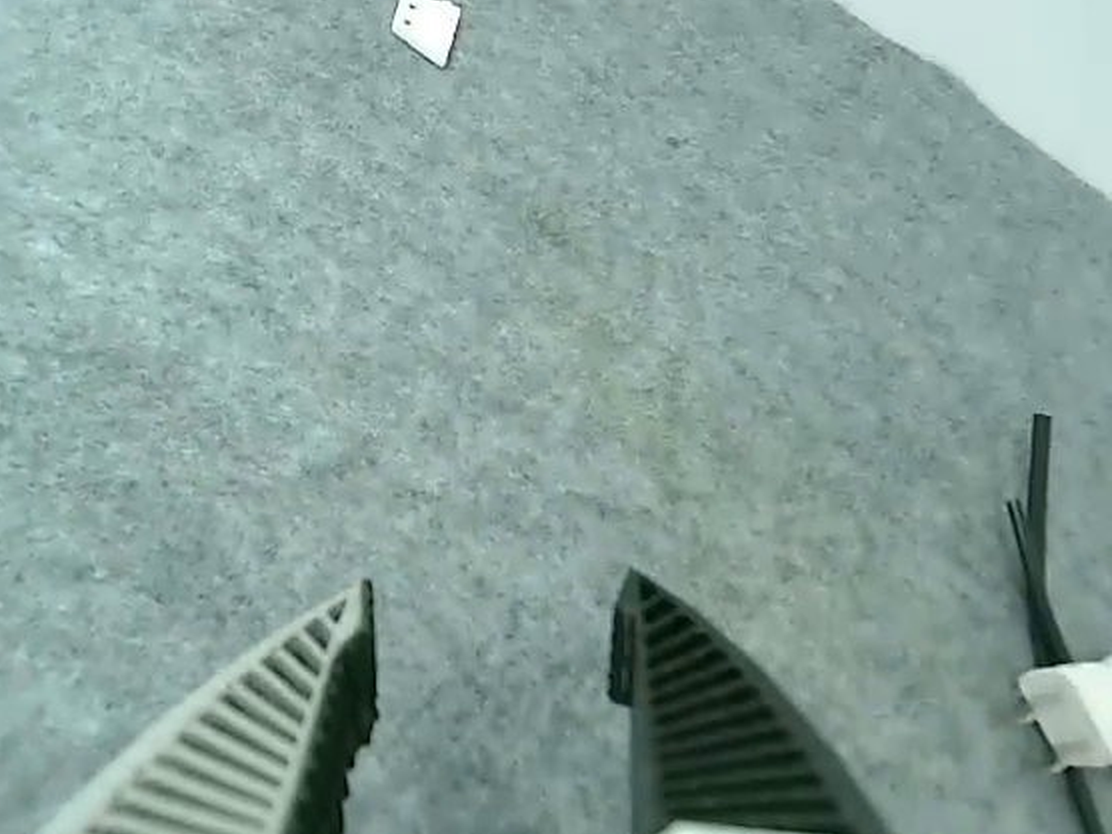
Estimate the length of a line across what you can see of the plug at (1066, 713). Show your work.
Real span ≈ 2.5 cm
Opposite edges: (1064, 665), (1069, 767)
Span in pixels = sqrt((1069 - 1064)^2 + (767 - 665)^2) = 102 px
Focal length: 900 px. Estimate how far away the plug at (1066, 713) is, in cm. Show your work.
Depth = focal length * real span / span in pixels = 900 * 2.5 / 102 = 22.1 cm
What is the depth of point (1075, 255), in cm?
32.5
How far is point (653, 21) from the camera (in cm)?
32.4
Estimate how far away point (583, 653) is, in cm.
21.0
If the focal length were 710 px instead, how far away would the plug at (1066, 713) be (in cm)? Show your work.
Depth = focal length * real span / span in pixels = 710 * 2.5 / 102 = 17.4 cm
